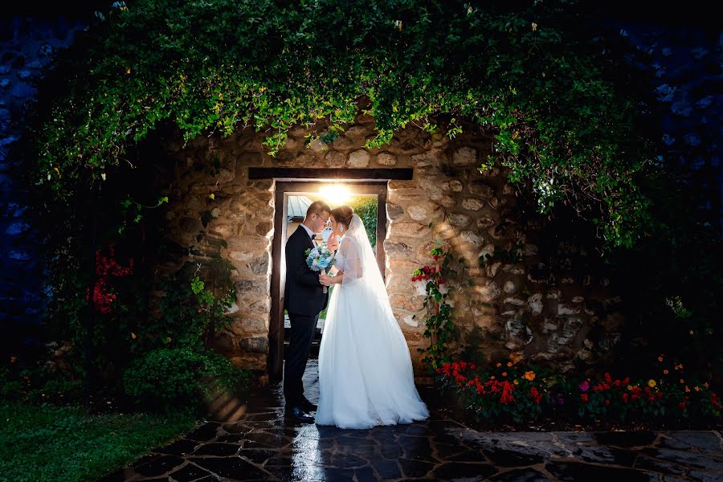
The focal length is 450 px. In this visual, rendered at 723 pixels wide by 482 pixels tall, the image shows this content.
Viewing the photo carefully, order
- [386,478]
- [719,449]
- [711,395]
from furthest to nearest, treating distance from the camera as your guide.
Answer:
[711,395]
[719,449]
[386,478]

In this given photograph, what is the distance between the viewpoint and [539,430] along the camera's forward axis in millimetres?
4031

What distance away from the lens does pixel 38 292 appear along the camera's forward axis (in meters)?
5.25

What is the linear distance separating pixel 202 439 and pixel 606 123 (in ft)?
14.3

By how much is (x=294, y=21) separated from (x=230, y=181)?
2.27 metres

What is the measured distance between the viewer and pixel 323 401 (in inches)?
165

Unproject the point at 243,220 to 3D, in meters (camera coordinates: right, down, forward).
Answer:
(-1.44, -0.25, 5.54)

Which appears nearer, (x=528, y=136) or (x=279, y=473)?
(x=279, y=473)

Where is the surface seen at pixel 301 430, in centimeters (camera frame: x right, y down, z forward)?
(-53, 166, 397)

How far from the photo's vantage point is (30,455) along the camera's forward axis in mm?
3289

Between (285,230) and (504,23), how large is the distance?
137 inches

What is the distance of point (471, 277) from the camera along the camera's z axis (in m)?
5.27

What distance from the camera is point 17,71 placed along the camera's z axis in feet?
17.5

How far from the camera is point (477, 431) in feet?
13.1

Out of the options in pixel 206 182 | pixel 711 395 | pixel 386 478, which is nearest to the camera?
pixel 386 478

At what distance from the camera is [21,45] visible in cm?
540

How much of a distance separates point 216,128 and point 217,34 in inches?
66.4

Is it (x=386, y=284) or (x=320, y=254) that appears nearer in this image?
(x=320, y=254)

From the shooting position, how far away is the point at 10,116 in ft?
17.3

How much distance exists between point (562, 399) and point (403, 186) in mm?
2819

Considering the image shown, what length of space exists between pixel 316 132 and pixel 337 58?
1.60 m

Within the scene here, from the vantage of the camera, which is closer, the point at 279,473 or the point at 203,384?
the point at 279,473

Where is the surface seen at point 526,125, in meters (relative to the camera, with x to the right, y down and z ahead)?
(1.59, -1.11, 4.34)
